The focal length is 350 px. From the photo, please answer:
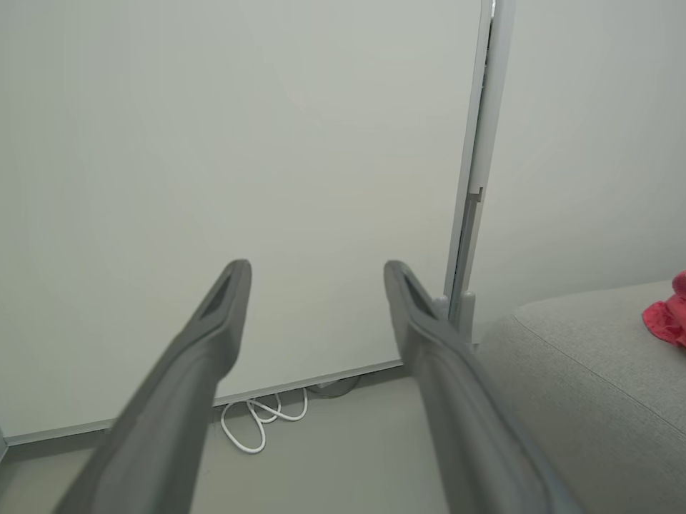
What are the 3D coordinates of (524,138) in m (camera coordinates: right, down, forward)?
(0.412, -0.270, 0.789)

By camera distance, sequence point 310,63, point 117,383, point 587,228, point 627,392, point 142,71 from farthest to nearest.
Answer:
1. point 587,228
2. point 117,383
3. point 310,63
4. point 142,71
5. point 627,392

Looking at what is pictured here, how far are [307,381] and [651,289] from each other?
2.331ft

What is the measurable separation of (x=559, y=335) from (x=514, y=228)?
1.350ft

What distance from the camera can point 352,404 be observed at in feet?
2.784

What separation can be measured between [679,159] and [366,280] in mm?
1013

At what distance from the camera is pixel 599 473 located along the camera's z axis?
1.371 feet

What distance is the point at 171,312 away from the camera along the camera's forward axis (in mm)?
642

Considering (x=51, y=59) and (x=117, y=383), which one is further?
(x=117, y=383)

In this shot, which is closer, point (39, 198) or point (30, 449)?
point (39, 198)

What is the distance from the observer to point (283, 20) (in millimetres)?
544

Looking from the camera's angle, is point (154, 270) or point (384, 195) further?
point (384, 195)

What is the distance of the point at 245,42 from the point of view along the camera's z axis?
53.6cm

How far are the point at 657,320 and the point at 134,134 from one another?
831 mm

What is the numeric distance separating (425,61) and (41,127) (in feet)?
2.148

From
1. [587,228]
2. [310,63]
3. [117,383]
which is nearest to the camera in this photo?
[310,63]

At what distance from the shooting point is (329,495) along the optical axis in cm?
63.6

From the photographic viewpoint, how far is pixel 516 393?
54.2 centimetres

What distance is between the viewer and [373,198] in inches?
28.02

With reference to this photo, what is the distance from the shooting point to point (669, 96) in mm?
897

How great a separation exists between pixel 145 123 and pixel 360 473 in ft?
2.418

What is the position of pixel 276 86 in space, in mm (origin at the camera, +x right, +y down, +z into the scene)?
(-112, -291, 576)

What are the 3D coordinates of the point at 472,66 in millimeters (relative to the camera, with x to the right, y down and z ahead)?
(261, -385, 690)
